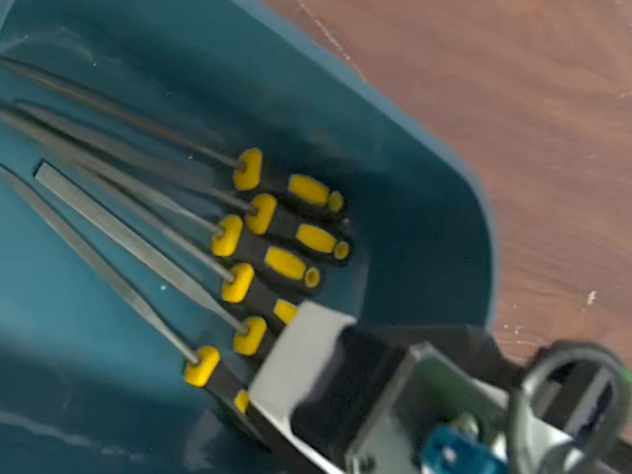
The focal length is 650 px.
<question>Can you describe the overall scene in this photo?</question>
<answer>A blue-green plastic bin sits on a brown, wood-look surface and holds several slim metal tools with black and yellow handles. Part of a gripper with metal and dark parts reaches in from the lower right, over some of the handles.</answer>
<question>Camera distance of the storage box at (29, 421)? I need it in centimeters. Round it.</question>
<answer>23 centimeters.</answer>
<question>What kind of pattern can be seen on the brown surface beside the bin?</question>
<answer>It has a streaky, wood-like grain with a few pale specks and scratches.</answer>
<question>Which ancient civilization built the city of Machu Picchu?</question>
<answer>The Inca</answer>
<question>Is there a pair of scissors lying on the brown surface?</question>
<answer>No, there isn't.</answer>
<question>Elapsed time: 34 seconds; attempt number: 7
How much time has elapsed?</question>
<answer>34 seconds</answer>
